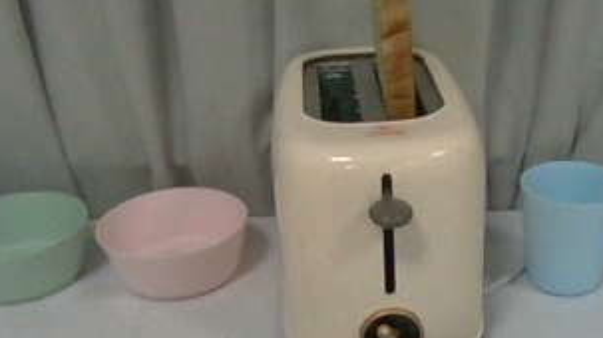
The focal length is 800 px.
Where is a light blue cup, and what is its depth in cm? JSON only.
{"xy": [574, 199], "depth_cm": 61.9}
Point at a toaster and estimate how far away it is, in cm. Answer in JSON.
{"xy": [379, 197], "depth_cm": 45.5}
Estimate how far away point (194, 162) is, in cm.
66.7
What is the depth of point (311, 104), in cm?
51.3
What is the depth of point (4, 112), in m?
0.639
